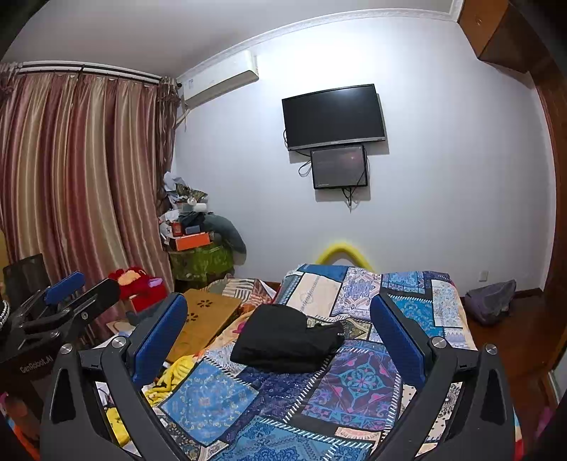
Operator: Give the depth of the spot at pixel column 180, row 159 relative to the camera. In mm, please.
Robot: 2118 mm.
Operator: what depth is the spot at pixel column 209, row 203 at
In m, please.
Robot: 2.051 m.
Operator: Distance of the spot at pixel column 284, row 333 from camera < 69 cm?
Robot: Yes.
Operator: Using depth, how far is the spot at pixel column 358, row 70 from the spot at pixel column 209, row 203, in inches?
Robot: 69.9 in.
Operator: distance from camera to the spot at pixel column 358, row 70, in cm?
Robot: 122.9 cm.
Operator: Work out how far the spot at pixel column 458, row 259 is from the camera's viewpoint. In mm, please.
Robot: 1233 mm.
